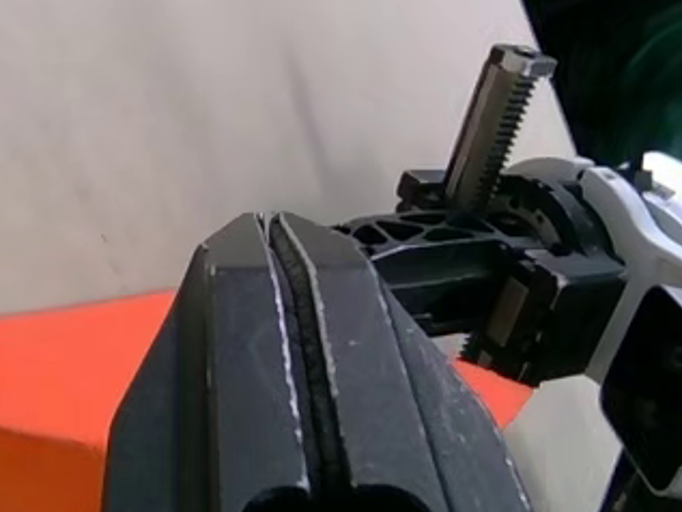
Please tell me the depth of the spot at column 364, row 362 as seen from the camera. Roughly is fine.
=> ~7 cm
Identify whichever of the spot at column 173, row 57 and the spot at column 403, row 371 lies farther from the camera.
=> the spot at column 173, row 57
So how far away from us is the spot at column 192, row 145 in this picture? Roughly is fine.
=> ~26 cm
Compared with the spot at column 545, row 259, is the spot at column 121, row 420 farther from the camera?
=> no
